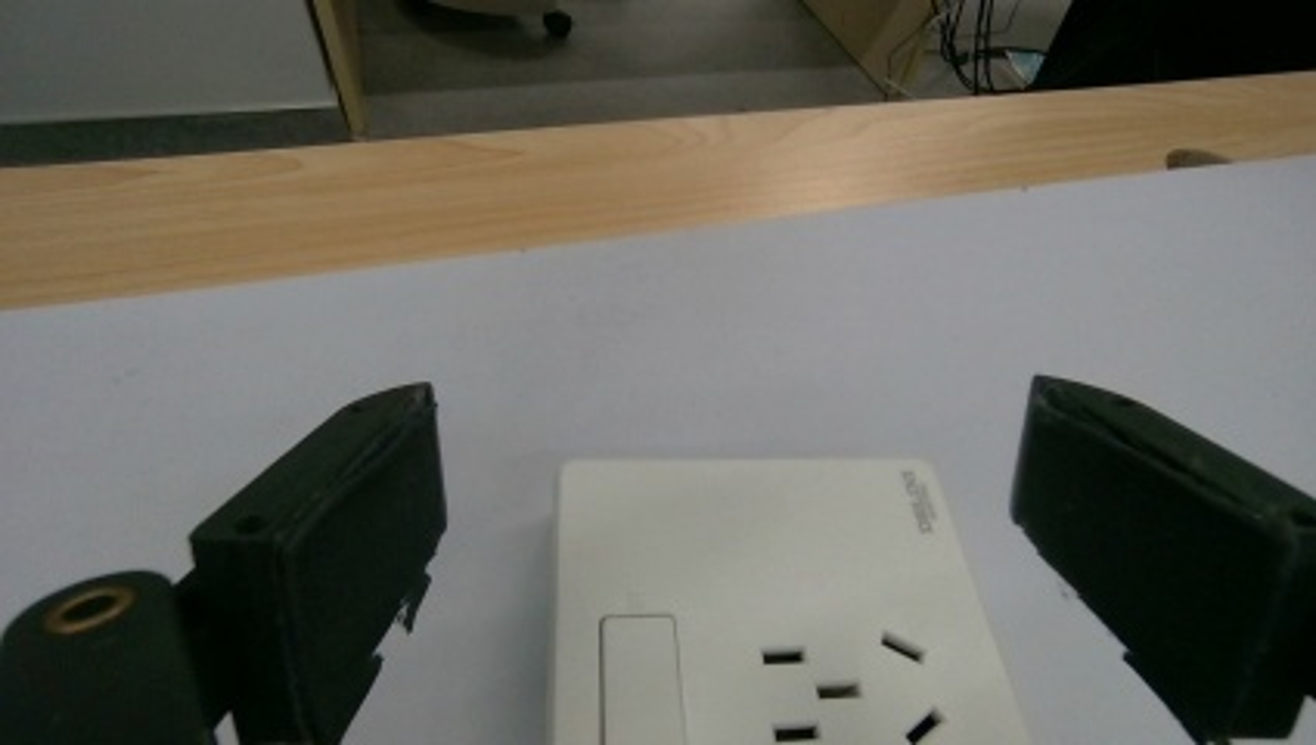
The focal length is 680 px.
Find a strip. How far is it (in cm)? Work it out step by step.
Pixel: (777, 606)
Edges: (557, 602), (979, 602)
Size in pixels = 979 − 557 = 422 px
Physical size ≈ 8.4 cm
Depth = focal length × physical size ÷ size in pixels = 680 × 8.4 ÷ 422 = 13.5 cm
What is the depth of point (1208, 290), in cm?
24.4
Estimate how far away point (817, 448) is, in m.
0.184
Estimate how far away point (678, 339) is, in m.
0.202
